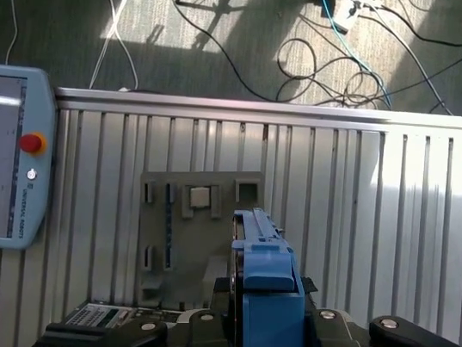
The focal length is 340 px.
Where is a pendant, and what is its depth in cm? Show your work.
Location: (0, 158)
Opposite edges: (10, 65), (10, 248)
Span in the image = 248 - 65 = 183 px
Real span: about 29.7 cm
Distance = focal length * real span / span in the image = 340 * 29.7 / 183 = 55.2 cm
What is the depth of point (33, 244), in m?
0.579
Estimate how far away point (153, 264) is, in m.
0.559
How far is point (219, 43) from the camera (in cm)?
143.8
